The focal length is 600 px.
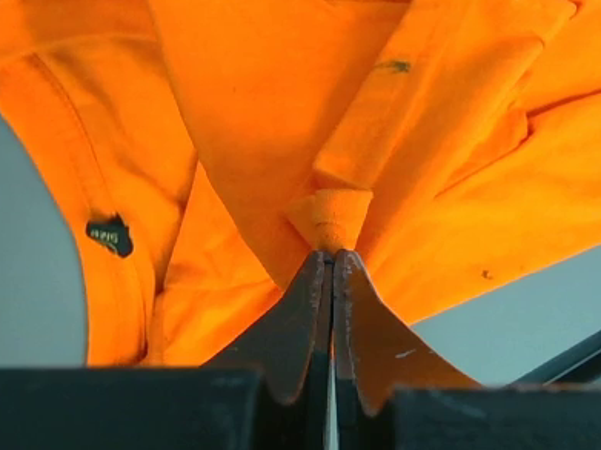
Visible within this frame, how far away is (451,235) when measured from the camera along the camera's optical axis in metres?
0.33

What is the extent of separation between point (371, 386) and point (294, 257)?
3.01 inches

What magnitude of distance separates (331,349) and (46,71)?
0.17 m

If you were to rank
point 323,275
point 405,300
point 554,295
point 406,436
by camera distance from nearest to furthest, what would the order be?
point 406,436
point 323,275
point 405,300
point 554,295

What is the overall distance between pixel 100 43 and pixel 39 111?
3.3 cm

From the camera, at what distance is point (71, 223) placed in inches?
9.45

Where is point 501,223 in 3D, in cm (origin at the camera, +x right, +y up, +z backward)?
(11.6, 0.1, -34.1)

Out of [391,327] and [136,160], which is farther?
[136,160]

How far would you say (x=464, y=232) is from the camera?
1.086 feet

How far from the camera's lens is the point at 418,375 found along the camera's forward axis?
3.4 centimetres

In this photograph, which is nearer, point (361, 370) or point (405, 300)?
point (361, 370)

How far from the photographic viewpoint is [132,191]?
0.24m

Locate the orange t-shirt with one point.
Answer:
[337, 94]

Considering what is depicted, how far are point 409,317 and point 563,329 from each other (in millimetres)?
145

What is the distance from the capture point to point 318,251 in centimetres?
14.6

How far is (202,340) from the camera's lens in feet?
0.86

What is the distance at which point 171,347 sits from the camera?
25.9 centimetres

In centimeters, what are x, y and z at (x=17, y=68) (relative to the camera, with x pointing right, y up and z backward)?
(-10.0, 5.5, -21.2)
